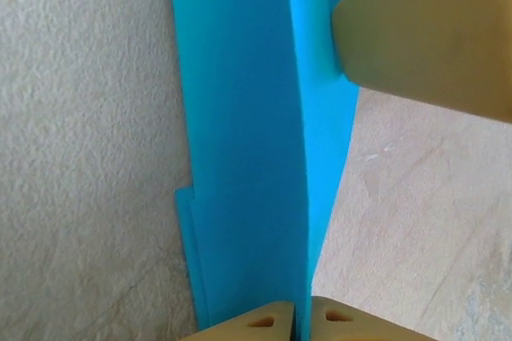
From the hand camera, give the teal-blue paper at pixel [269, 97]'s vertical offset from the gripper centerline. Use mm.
48mm up

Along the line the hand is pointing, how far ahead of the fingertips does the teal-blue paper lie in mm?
13mm

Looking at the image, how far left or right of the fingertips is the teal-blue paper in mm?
6mm to the left

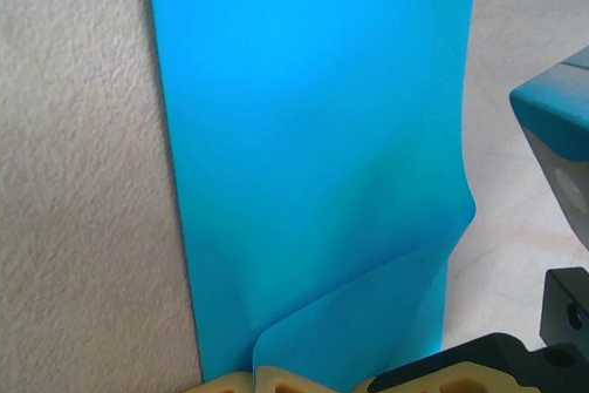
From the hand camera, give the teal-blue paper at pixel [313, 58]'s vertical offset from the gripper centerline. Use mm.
62mm up

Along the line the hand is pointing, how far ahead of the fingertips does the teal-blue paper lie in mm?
22mm

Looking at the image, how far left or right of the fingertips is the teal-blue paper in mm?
12mm to the right

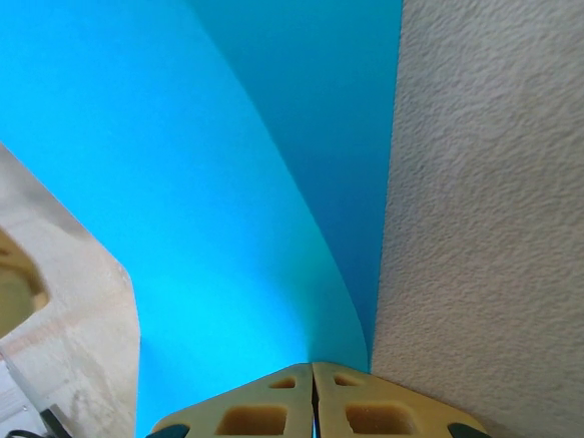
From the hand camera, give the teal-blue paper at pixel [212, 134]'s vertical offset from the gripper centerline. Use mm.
55mm up

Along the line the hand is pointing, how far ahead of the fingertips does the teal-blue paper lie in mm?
12mm

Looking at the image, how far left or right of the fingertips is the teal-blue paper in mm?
22mm to the left

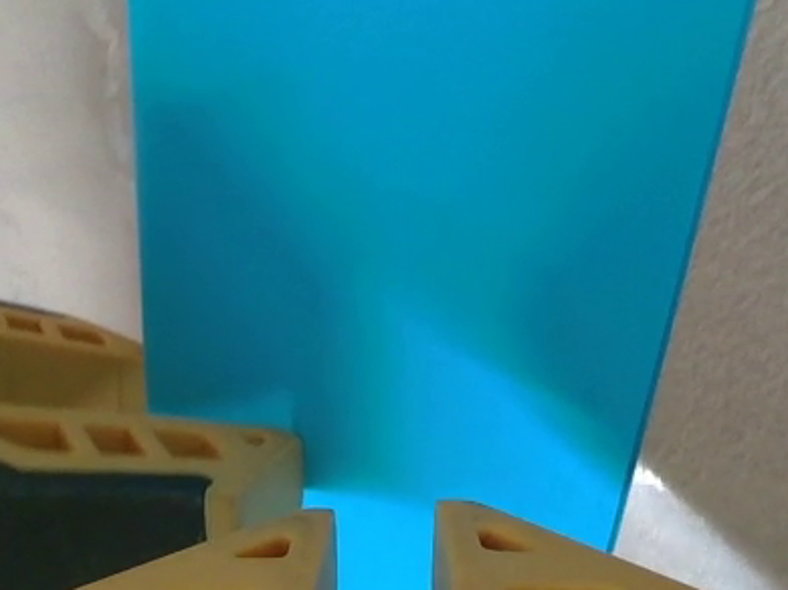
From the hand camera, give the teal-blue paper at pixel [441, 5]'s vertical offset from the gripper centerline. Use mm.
55mm up

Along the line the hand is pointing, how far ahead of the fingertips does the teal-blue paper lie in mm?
37mm

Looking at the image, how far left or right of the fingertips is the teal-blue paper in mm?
7mm to the right

